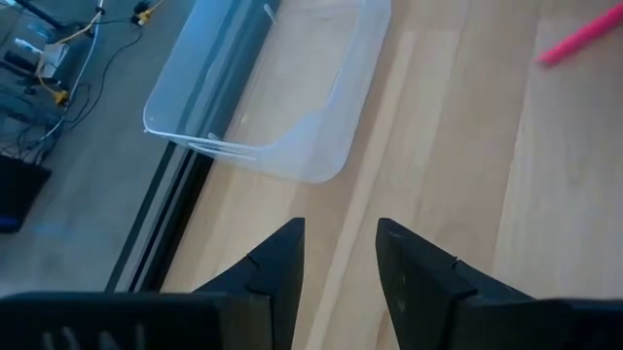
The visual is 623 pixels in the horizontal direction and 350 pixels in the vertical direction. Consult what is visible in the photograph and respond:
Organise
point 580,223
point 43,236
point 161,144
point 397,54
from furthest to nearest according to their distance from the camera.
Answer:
1. point 43,236
2. point 161,144
3. point 397,54
4. point 580,223

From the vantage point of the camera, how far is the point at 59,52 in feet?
8.240

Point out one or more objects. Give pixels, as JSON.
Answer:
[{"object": "clear bin", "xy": [277, 92]}]

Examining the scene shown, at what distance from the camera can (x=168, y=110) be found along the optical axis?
0.256m

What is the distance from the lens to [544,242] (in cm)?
17.4

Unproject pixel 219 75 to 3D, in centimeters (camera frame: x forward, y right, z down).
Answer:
(29.4, -8.9, -9.6)

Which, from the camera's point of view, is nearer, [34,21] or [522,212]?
[522,212]

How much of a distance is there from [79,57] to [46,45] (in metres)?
0.298

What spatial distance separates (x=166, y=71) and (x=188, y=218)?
0.128 meters

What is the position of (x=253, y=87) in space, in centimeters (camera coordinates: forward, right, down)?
(31.1, -6.0, -9.0)

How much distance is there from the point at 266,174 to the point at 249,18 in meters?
0.163

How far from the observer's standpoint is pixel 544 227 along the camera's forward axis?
0.579 feet

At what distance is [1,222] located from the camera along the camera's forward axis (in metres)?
2.043

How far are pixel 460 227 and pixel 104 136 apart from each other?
7.928 ft

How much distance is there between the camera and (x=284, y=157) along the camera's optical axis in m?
0.196

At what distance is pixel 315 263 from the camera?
22.5cm

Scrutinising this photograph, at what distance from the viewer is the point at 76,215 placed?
1907mm
